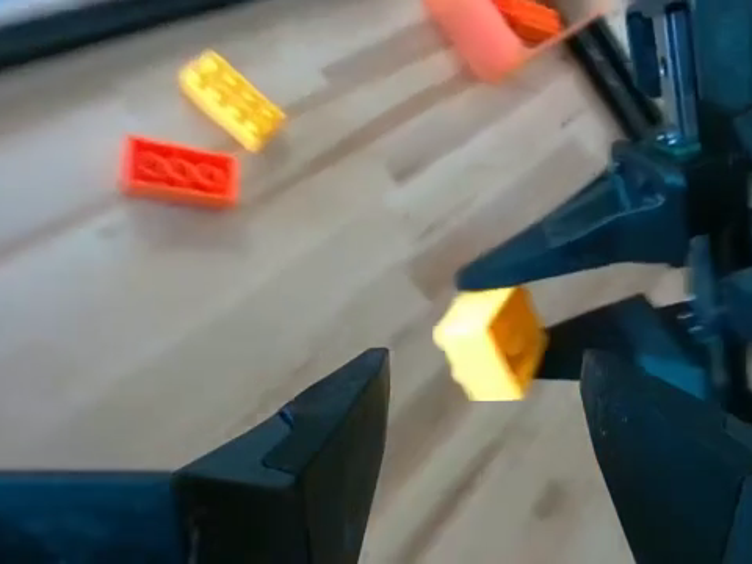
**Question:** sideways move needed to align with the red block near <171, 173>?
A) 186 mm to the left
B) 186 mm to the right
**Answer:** A

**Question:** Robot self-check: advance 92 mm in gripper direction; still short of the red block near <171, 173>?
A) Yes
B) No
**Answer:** A

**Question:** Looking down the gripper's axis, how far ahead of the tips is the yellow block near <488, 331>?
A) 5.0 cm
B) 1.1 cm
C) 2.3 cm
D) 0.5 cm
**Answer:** A

